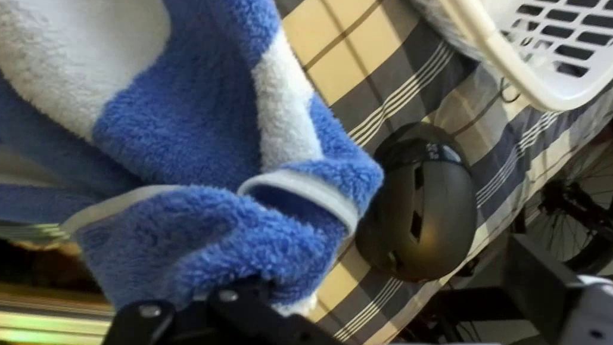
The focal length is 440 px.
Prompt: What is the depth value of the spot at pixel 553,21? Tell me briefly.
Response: Close to 29.7 inches.

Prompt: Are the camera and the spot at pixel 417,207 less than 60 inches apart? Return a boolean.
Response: true

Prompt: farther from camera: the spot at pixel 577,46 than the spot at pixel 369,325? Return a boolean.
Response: false

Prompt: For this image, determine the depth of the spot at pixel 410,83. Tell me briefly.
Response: Its depth is about 30.3 inches.

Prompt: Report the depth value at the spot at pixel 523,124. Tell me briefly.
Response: Somewhere near 35.7 inches.

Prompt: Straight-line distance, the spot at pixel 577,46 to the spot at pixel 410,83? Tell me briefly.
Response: ~10.3 inches

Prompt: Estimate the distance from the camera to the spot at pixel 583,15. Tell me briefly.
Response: The spot at pixel 583,15 sits about 28.4 inches away.

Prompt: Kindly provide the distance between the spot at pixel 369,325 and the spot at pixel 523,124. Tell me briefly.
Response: Around 20.7 inches.

